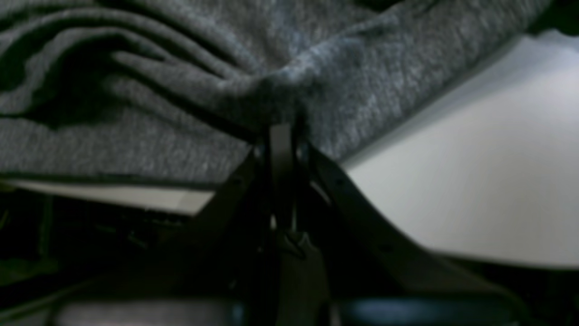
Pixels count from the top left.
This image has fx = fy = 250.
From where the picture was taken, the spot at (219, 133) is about 5.0 in away.
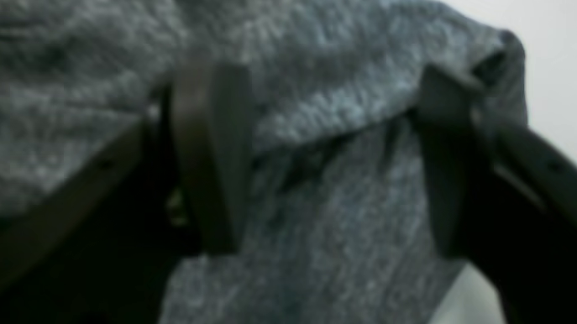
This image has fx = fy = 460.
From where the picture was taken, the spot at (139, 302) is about 3.4 in away.
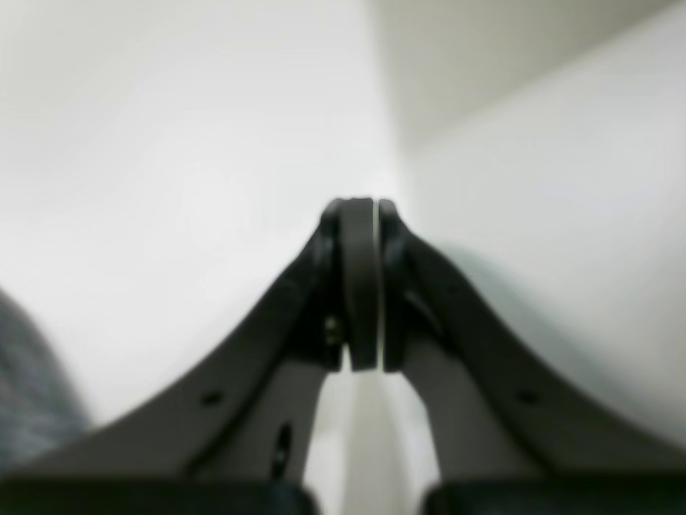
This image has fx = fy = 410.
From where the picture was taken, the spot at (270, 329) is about 2.9 in away.
